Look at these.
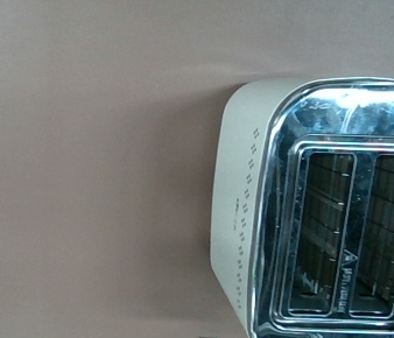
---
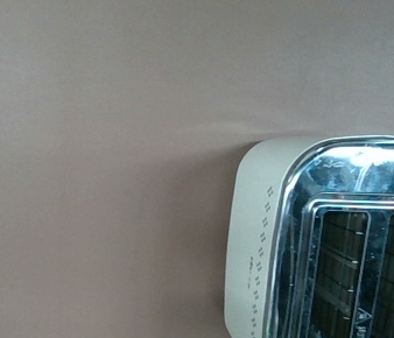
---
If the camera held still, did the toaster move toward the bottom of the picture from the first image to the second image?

Yes.

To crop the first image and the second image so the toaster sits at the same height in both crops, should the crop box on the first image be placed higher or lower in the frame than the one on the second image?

Higher.

